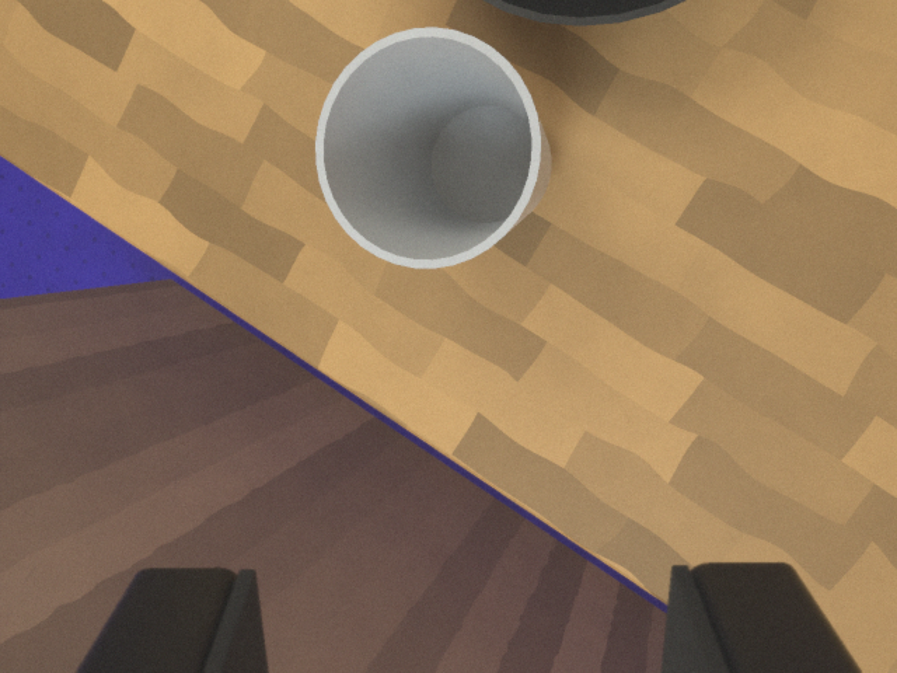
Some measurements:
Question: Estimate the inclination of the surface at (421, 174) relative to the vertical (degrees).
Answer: roughly 8 deg

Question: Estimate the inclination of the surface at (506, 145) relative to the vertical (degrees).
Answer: roughly 90 deg

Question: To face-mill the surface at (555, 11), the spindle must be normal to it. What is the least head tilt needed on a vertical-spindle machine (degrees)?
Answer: roughly 64 deg

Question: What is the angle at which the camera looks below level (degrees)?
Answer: roughly 72 deg

